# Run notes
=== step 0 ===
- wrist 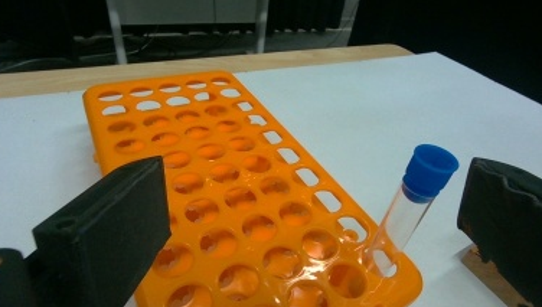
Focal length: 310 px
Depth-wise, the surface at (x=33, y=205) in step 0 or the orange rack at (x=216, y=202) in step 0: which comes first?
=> The orange rack at (x=216, y=202) in step 0
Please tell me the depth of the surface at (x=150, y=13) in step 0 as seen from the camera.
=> Approx. 1547 mm
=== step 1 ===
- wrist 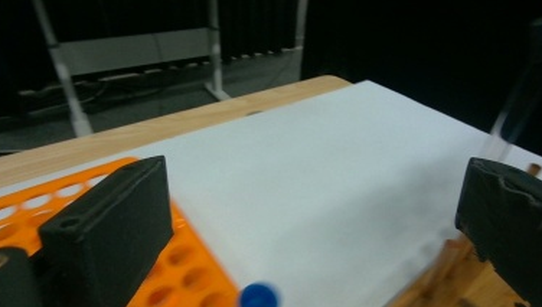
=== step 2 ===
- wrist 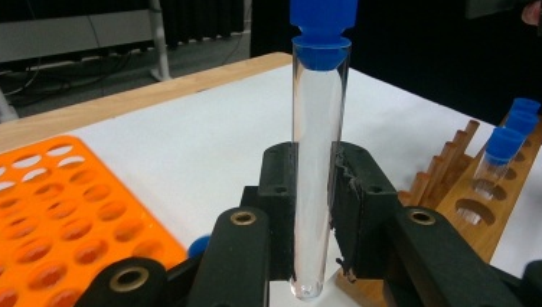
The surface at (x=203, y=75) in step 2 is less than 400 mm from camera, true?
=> No
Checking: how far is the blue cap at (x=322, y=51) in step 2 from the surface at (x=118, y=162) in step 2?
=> Approx. 309 mm
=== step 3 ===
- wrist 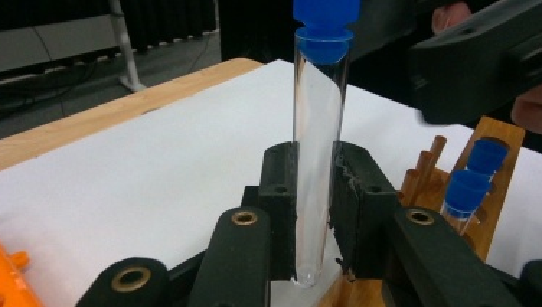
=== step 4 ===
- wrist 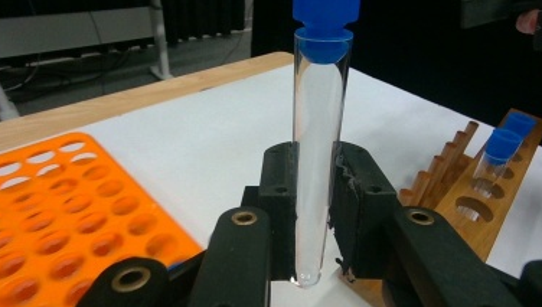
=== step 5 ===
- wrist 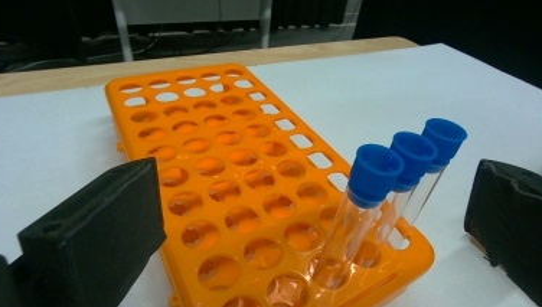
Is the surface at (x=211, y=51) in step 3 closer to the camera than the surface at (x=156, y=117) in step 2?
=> No
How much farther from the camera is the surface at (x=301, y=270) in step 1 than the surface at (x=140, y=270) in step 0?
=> 185 mm
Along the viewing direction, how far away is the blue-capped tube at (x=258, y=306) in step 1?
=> Approx. 118 mm
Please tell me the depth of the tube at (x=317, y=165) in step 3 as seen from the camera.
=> Approx. 80 mm
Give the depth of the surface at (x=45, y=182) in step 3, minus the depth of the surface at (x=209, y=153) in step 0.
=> 100 mm
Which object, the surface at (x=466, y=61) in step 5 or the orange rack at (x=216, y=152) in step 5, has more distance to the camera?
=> The surface at (x=466, y=61) in step 5
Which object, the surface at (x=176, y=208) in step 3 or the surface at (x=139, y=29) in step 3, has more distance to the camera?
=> The surface at (x=139, y=29) in step 3
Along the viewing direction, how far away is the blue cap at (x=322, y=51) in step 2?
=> Approx. 63 mm
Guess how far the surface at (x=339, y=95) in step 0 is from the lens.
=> Approx. 396 mm
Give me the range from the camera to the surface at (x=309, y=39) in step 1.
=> Approx. 1474 mm
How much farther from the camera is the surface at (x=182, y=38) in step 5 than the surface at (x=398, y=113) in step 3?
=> 1650 mm
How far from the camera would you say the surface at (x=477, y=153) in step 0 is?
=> Approx. 334 mm
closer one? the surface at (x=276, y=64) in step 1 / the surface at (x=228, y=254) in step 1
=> The surface at (x=228, y=254) in step 1
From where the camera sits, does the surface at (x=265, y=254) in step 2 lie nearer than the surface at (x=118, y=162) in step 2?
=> Yes
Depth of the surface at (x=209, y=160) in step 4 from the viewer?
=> Approx. 339 mm
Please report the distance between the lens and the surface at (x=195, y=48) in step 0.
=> Approx. 2022 mm
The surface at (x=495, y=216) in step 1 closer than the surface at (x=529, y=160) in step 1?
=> Yes
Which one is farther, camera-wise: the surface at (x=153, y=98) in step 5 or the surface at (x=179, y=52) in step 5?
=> The surface at (x=179, y=52) in step 5
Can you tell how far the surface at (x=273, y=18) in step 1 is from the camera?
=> Approx. 2460 mm
